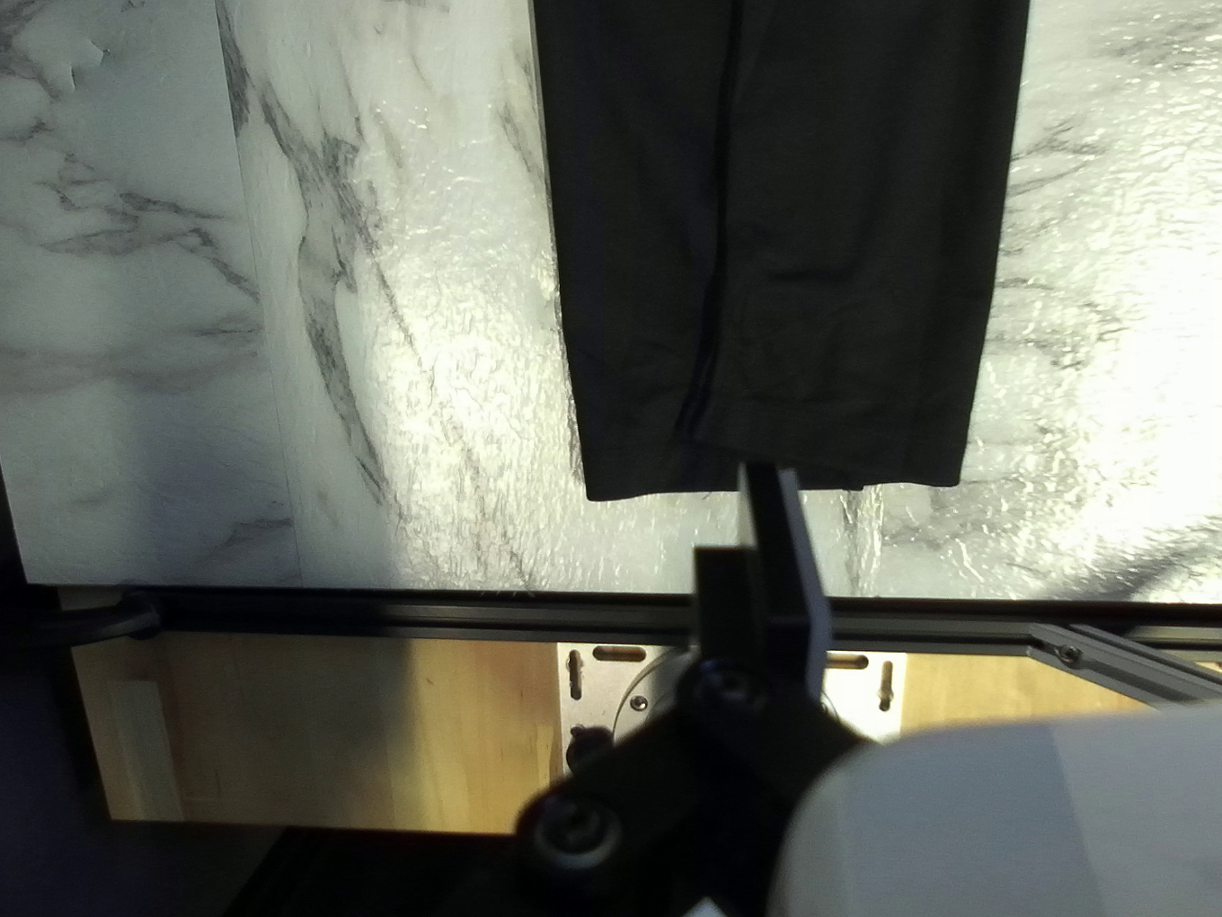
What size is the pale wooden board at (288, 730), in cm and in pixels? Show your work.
Physical size ≈ 28.1 cm
Edge pixels: (90, 725), (555, 739)
Size in pixels = √((555 − 90)² + (739 − 725)²) = 465 px
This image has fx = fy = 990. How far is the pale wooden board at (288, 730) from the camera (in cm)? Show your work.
Distance = focal length × physical size ÷ size in pixels = 990 × 28.1 ÷ 465 = 59.8 cm
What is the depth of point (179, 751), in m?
0.588
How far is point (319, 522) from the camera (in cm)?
52.2
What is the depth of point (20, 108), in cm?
46.2
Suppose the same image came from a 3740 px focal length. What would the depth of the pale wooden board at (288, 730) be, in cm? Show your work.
Distance = focal length × physical size ÷ size in pixels = 3740 × 28.1 ÷ 465 = 226.0 cm
